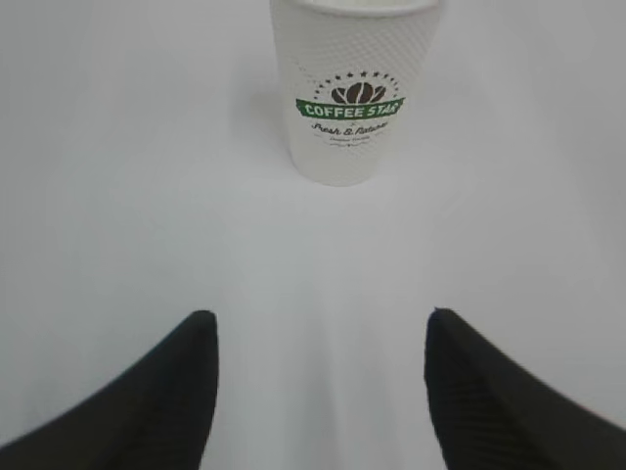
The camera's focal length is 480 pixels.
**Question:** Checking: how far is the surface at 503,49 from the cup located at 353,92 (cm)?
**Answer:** I get 23.0 centimeters.

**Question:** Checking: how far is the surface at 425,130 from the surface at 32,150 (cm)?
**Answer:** I get 24.6 centimeters.

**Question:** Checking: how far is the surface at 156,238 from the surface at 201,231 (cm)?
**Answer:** I get 2.3 centimeters.

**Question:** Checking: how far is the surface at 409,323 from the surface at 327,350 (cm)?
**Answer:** I get 4.3 centimeters.

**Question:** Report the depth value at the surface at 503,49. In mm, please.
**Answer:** I'd estimate 393 millimeters.

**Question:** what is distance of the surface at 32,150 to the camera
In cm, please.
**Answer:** 28.8 centimeters from the camera.

